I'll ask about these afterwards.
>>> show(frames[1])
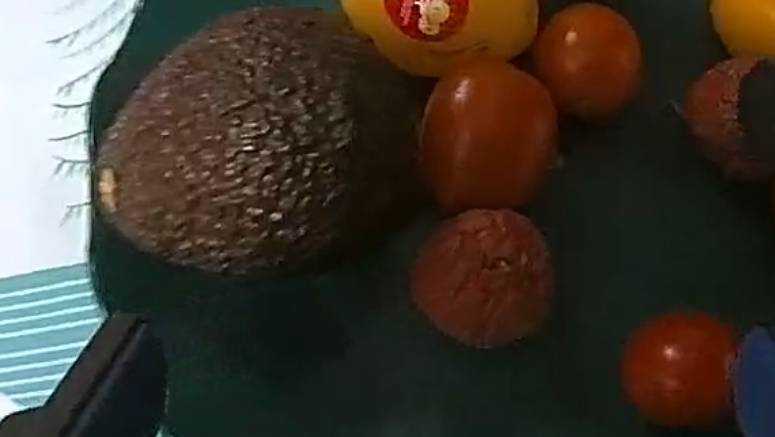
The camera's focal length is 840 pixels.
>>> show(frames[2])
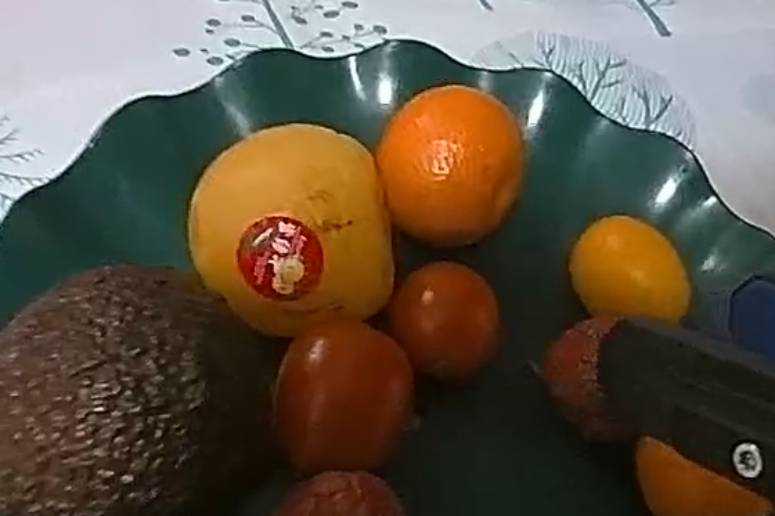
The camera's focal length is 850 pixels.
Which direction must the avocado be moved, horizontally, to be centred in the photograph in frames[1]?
right
